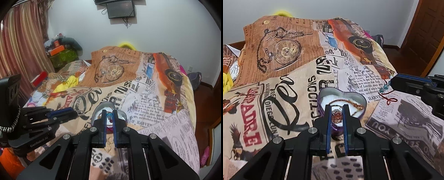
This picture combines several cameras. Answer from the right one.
Prompt: Who's closer to the camera, the newspaper-print bedspread at pixel [292, 62] or the purple heart-shaped tin at pixel [353, 95]?
[1] the purple heart-shaped tin [2] the newspaper-print bedspread
Response: [1]

Prompt: In this picture, how far from the camera is the pink-orange stone at pixel [336, 117]?
[1] 6 cm [2] 13 cm [3] 27 cm [4] 3 cm
Response: [2]

Prompt: Checking: how far is the spot at [330, 83] from my camera right now?
[1] 29 cm [2] 72 cm [3] 19 cm [4] 46 cm
Response: [1]

Prompt: Tell me if the spot at [314, 98] is farther away than the spot at [398, 67].
[1] Yes [2] No
Response: [2]

